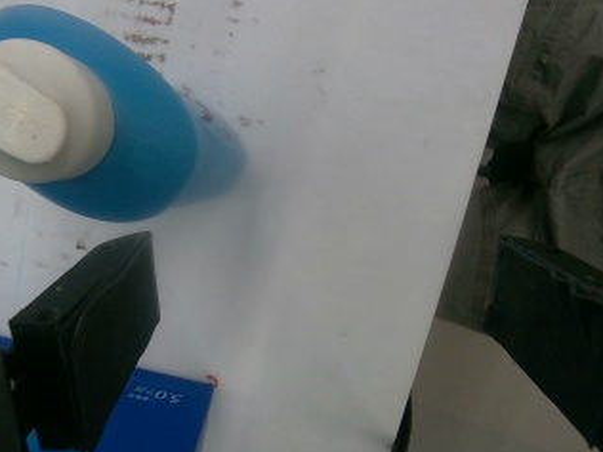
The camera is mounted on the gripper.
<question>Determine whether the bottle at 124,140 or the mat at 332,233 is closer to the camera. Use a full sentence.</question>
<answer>Comparing the bottle at 124,140 with the mat at 332,233, the nearer to the camera is the bottle.</answer>
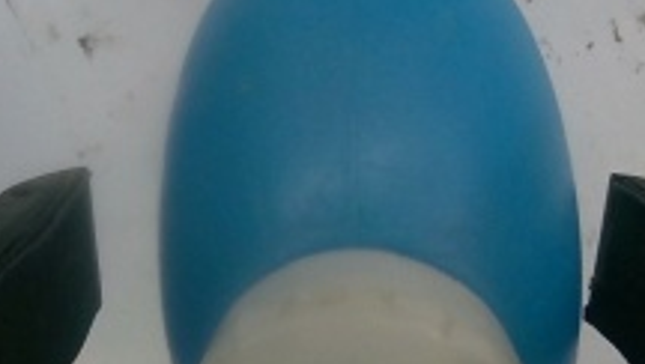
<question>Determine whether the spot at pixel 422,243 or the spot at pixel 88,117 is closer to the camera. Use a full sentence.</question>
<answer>Comparing the spot at pixel 422,243 with the spot at pixel 88,117, the nearer to the camera is the spot at pixel 422,243.</answer>
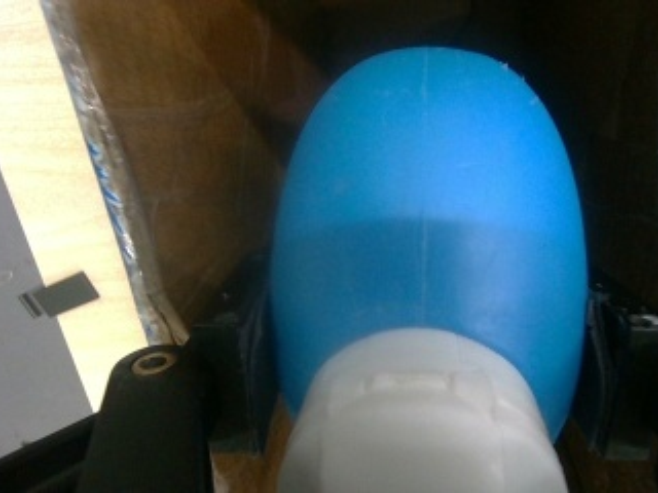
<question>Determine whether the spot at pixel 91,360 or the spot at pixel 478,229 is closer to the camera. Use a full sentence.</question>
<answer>Comparing the spot at pixel 91,360 with the spot at pixel 478,229, the nearer to the camera is the spot at pixel 478,229.</answer>
